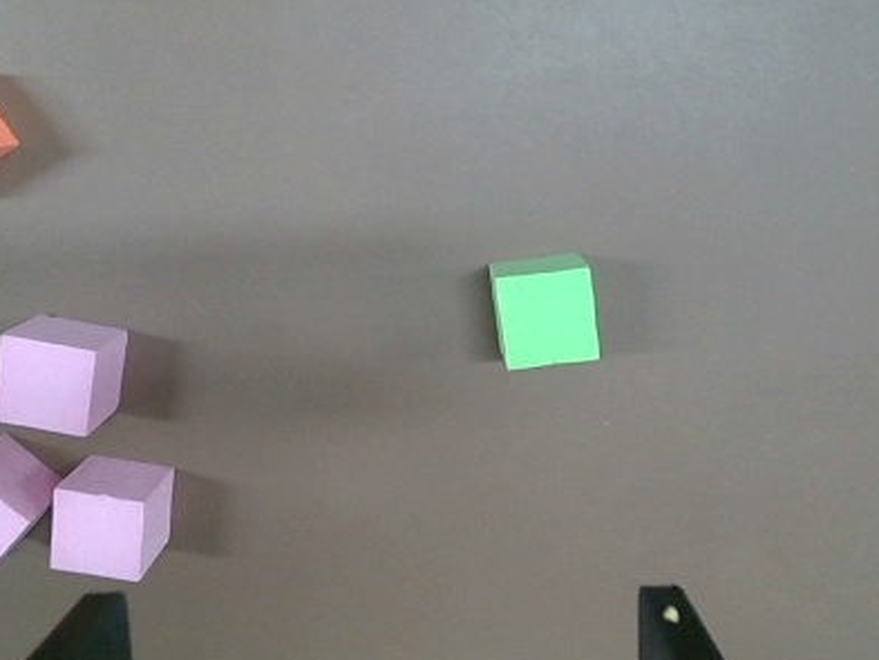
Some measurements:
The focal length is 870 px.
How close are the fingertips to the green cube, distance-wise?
About 38.3 centimeters.

